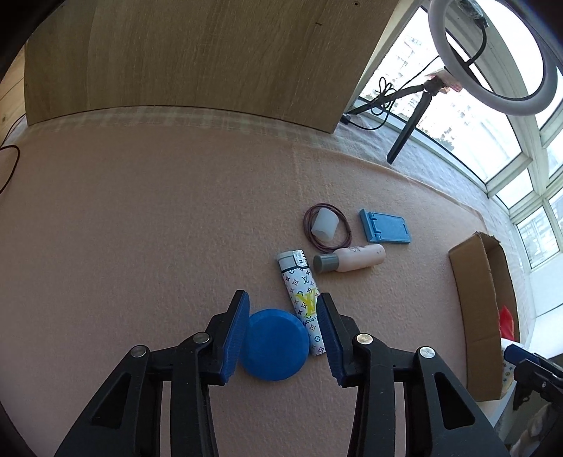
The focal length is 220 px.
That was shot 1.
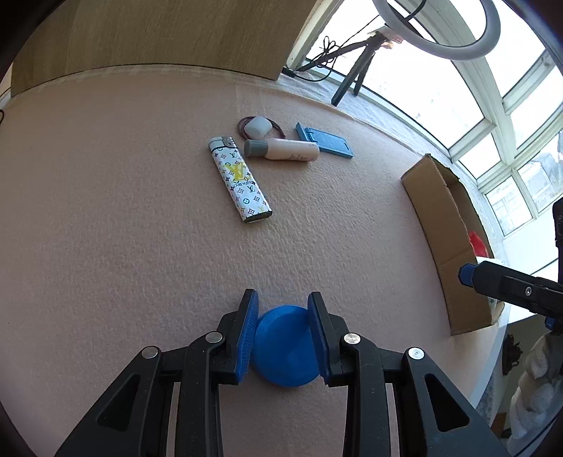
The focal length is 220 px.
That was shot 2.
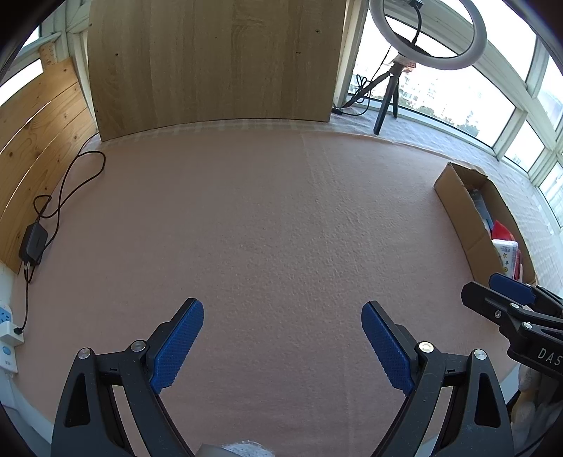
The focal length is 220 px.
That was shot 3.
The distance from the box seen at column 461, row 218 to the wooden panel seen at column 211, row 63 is 0.52m.
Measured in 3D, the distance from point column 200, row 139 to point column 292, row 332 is 0.35m.
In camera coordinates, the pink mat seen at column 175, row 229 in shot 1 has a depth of 0.15m.
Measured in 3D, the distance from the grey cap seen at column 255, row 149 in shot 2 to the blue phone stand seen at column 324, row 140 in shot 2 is 0.11m.
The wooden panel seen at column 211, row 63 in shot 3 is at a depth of 0.29m.
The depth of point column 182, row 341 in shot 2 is 0.10m.
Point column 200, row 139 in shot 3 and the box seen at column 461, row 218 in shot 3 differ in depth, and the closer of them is the box seen at column 461, row 218 in shot 3.
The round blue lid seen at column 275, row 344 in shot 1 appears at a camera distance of 0.13m.
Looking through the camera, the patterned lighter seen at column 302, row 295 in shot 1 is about 0.15m away.
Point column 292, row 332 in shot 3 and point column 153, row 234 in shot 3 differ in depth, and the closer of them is point column 292, row 332 in shot 3.
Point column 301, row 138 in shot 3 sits 0.36m from the camera.
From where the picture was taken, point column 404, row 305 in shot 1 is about 0.19m away.
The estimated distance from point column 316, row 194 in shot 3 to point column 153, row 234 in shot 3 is 0.22m.
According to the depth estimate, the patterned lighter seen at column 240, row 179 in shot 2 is 0.15m from the camera.
